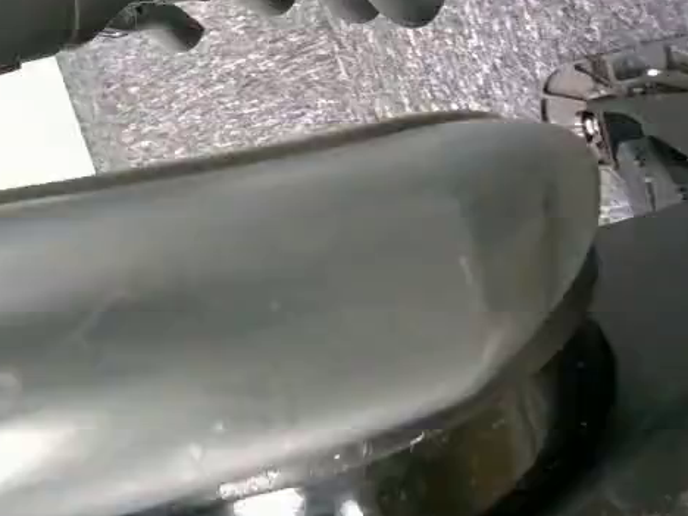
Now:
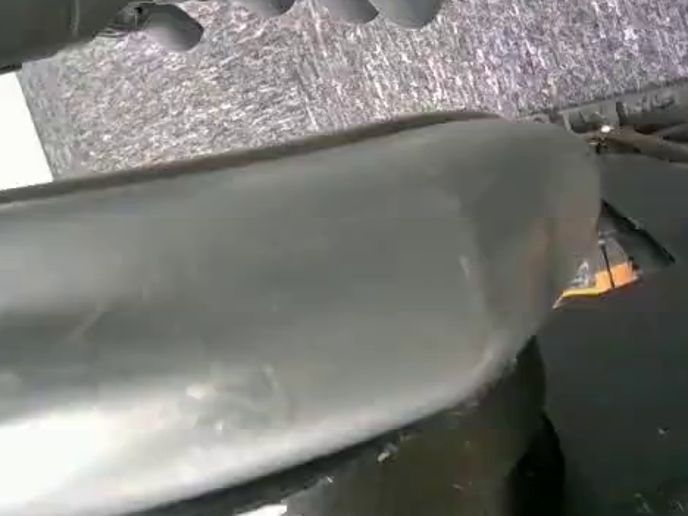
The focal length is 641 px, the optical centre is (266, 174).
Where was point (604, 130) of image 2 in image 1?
[651, 74]
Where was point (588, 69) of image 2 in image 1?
[636, 12]
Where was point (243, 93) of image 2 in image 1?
[271, 42]
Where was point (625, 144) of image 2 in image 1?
[673, 87]
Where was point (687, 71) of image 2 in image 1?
out of view
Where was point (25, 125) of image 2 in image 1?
[53, 78]
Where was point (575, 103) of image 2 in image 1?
[619, 48]
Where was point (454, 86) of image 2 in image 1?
[491, 31]
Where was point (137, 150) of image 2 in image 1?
[164, 102]
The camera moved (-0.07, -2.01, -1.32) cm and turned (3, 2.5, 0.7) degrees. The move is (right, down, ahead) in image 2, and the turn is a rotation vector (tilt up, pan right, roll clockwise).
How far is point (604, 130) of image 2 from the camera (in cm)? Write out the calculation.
Same point in image 1: (651, 74)
Lens distortion: small
With the camera's turn undone = (651, 74) rotated by (-3, -2.5, -0.7) degrees = (610, 106)
Disparity in y = 106 - 130 = -24 px
Pixels from centre = 106 - 174 = -68 px
Depth = (focal length * move down - pixels from centre * move ahead) / disparity = (641 * (-2.01) - (-68) * (-1.32)) / (-24) = (-1288.41 - 89.76) / (-24) = -1378.17 / (-24) = 57.4 cm
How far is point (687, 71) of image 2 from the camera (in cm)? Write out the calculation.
Same point in image 1: out of view, so can't triangulate
Estimated depth ≈ 56.1 cm
